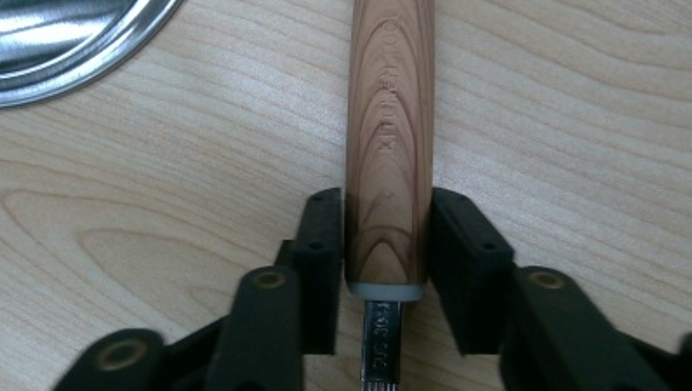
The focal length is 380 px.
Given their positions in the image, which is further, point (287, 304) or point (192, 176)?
point (192, 176)

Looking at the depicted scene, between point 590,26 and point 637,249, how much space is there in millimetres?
68

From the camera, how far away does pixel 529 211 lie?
110 millimetres

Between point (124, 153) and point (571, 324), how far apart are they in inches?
4.86

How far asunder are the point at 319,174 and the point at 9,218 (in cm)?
9.7

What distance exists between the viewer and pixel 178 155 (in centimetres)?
11.6

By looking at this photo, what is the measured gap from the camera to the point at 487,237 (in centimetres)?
7.2

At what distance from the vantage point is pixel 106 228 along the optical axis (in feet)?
0.381

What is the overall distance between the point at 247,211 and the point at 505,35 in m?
0.095

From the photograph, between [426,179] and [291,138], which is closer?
[426,179]

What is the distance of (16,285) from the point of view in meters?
0.117

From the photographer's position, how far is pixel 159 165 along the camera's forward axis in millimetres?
116

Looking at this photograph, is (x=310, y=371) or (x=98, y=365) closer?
(x=98, y=365)

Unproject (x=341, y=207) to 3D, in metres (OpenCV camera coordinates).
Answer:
(-0.001, 0.003, 0.087)

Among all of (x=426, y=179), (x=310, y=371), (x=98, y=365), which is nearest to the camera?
(x=98, y=365)

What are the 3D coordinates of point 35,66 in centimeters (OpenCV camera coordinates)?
(-9.5, -4.0, 11.7)

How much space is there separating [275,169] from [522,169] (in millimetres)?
74

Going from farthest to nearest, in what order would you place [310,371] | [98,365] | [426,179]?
[310,371]
[426,179]
[98,365]

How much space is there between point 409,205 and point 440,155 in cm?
3.4

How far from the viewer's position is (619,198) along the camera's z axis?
0.357ft

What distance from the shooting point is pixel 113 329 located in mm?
114

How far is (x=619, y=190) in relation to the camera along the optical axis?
0.357 ft

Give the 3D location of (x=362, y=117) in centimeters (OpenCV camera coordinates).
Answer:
(0.4, -1.8, 8.8)
